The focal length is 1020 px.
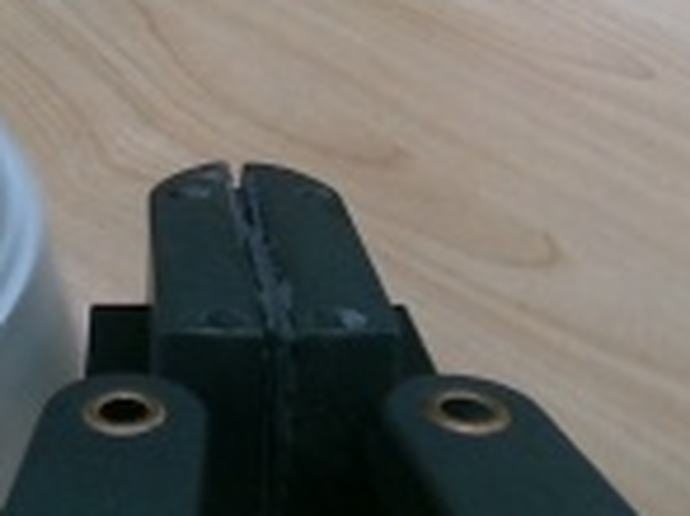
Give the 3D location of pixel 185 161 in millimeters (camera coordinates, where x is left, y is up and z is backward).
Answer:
(38, 23, -236)

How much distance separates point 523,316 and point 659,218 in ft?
0.13

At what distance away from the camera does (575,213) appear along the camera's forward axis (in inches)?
8.90

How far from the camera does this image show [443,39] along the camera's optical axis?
0.867 feet

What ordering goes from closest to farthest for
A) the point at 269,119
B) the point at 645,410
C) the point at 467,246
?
the point at 645,410 < the point at 467,246 < the point at 269,119

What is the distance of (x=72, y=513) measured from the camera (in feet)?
0.20

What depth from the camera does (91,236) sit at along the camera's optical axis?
0.723 ft

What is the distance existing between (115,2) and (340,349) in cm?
22.3

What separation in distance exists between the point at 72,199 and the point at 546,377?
0.11 metres

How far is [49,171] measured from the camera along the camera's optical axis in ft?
0.77

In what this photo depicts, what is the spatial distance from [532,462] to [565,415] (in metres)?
0.13

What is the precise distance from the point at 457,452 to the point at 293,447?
0.051 feet

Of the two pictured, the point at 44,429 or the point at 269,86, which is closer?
the point at 44,429

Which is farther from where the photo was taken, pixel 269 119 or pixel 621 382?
pixel 269 119

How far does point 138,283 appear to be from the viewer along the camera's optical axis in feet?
0.69

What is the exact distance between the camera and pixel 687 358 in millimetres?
202

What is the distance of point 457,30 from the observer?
0.876 ft

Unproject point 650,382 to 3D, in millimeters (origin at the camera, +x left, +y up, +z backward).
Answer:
(-53, -22, -199)

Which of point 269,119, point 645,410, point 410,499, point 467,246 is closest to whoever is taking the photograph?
point 410,499

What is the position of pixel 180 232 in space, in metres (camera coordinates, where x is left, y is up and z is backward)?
(0.015, 0.002, -0.094)

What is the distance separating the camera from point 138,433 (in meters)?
0.07

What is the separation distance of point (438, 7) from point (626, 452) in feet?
0.43

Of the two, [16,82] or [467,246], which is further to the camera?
[16,82]
